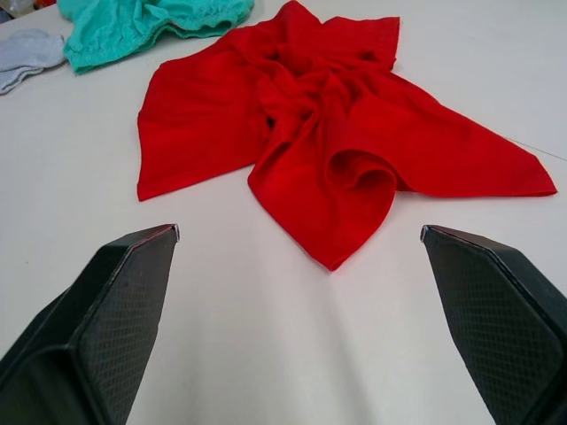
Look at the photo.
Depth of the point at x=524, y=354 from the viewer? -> 0.061 m
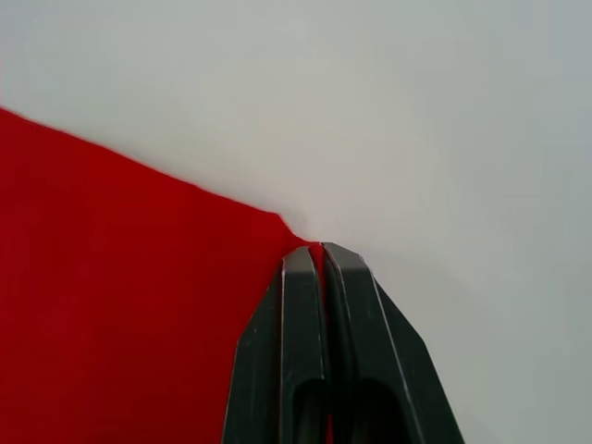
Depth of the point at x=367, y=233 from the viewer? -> 0.104 m
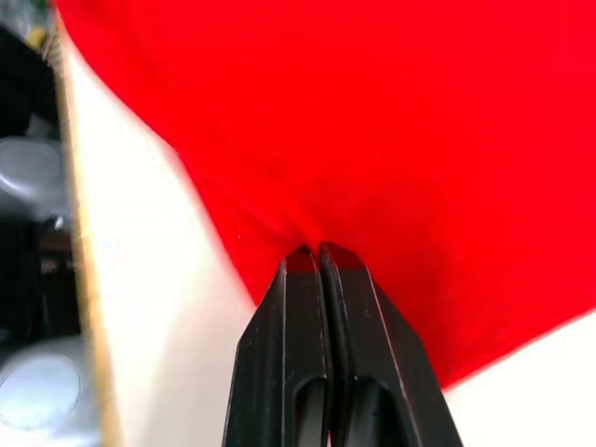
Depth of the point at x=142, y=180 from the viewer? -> 0.166 m
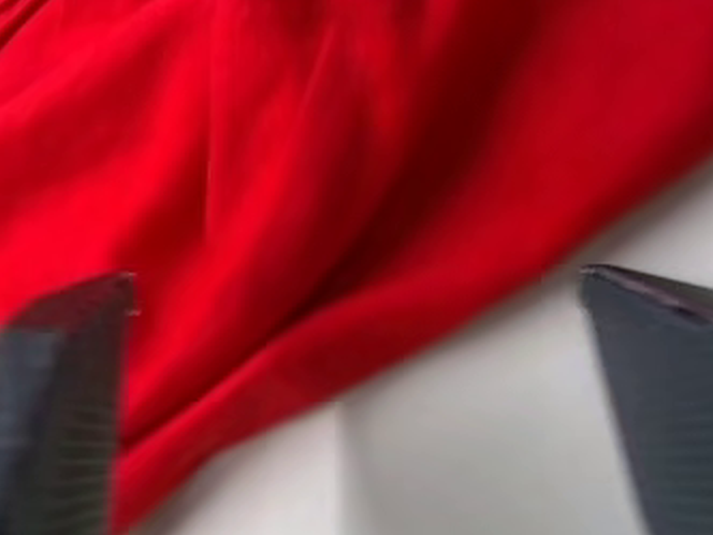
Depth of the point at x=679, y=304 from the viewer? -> 0.083 m
